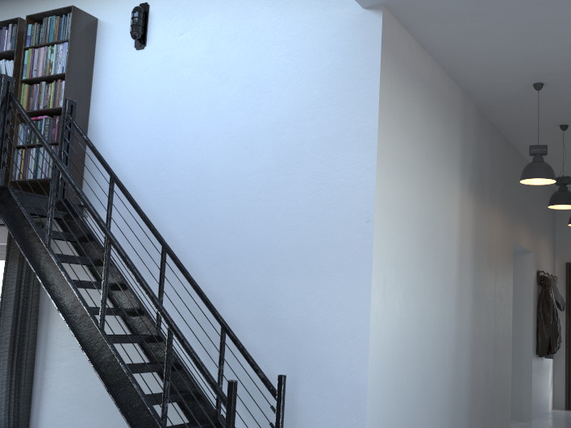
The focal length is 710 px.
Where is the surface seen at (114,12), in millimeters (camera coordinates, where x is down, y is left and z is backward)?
(-1703, 1447, -6049)

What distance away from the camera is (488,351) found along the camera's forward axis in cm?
721

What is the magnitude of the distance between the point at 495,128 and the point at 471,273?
182cm

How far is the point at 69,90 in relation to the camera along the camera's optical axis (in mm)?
5830

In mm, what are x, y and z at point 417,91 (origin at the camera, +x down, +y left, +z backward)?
(-927, -998, -5413)

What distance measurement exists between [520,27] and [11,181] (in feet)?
13.7

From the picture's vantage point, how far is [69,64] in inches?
230

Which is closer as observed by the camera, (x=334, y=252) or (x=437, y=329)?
(x=334, y=252)

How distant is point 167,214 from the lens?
5.46 m

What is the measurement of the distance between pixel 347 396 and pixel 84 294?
7.91 ft

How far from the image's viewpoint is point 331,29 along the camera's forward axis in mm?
4983

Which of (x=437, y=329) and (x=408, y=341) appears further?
(x=437, y=329)

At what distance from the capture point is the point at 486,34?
17.1 ft

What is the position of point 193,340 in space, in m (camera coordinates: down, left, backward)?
(0.92, 0.67, -5.18)

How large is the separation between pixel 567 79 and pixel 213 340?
3.68 metres

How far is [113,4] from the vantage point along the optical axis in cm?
607

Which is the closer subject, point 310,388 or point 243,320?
point 310,388

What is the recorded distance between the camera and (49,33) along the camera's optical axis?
6.02 m

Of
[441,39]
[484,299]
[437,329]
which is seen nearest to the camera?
[441,39]

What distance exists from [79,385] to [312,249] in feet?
7.52

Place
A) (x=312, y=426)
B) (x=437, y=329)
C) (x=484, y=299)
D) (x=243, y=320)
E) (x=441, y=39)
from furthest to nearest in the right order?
(x=484, y=299) > (x=437, y=329) > (x=441, y=39) > (x=243, y=320) > (x=312, y=426)

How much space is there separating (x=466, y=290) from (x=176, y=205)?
2823mm

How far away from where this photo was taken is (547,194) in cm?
1042
